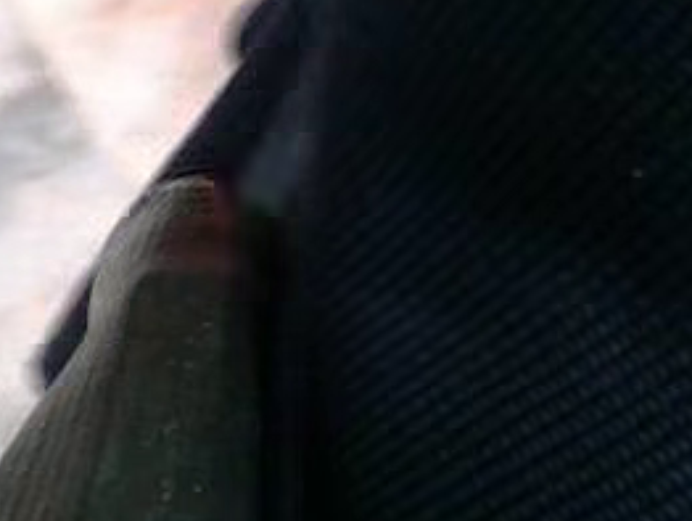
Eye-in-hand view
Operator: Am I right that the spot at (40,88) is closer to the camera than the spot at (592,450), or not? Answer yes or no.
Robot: no
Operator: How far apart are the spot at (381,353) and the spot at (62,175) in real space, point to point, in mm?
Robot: About 862 mm.
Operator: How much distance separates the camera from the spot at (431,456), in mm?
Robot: That's 60 mm.
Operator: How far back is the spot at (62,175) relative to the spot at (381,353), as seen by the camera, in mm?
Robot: by 824 mm
